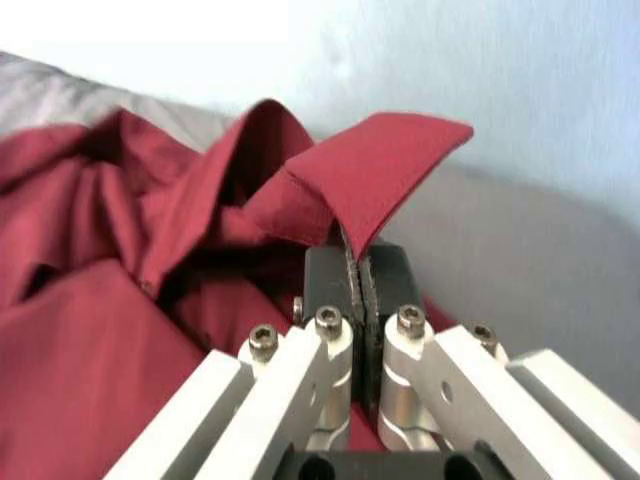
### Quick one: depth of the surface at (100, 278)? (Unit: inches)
approximately 9.5 in

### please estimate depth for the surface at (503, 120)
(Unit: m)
approximately 0.331 m

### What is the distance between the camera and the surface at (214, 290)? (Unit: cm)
approximately 24.1 cm

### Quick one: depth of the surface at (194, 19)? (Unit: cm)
approximately 45.9 cm

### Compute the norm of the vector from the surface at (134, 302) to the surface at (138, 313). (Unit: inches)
approximately 0.3 in

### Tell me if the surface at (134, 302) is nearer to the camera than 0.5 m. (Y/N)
Y

